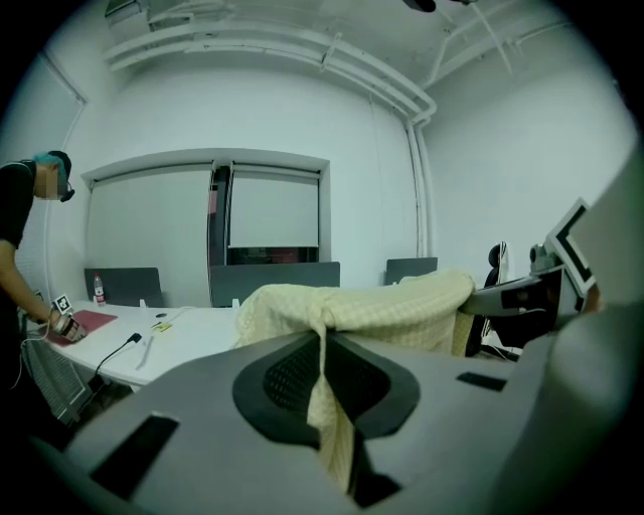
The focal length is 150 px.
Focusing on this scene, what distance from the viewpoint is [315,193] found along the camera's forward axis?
3.994ft

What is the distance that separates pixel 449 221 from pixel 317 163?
1503 millimetres

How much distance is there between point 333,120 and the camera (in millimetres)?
1046

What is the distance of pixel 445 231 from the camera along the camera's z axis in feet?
4.63

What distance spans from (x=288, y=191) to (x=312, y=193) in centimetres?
20.2

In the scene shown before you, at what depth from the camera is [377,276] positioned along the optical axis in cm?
125.3

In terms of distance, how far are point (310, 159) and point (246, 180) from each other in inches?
19.92

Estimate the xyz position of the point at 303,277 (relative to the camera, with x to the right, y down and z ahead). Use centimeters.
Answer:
(-11.2, 12.6, 94.0)

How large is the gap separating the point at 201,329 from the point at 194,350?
0.17m

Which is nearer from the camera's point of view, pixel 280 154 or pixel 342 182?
pixel 280 154

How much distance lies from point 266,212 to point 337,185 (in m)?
0.57

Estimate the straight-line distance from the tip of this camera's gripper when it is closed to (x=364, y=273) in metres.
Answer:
1.14

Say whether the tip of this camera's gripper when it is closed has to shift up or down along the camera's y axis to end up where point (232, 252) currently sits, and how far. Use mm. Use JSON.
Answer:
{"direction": "up", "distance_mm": 83}

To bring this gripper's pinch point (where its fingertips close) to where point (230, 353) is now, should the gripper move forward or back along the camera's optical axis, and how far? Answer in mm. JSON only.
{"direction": "back", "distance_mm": 41}

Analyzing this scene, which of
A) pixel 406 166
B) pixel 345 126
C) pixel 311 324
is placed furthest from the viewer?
pixel 406 166

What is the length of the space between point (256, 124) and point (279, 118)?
186 mm

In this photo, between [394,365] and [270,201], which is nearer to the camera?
[394,365]

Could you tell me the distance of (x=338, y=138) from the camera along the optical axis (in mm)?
1069

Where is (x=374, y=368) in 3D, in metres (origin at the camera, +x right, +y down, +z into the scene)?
(0.027, 0.055, 0.063)

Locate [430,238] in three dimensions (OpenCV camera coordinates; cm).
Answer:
(122.3, -20.5, 149.4)

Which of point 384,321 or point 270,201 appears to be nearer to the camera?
point 384,321

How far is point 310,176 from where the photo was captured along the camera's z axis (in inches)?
46.26

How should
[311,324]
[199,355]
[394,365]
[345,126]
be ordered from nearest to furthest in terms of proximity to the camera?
[394,365] → [311,324] → [199,355] → [345,126]

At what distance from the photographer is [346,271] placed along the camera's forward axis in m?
1.13

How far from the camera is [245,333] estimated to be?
137mm

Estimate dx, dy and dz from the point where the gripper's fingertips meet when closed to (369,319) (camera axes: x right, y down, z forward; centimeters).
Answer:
(2.7, -0.9, -0.8)

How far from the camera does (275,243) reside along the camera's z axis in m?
1.12
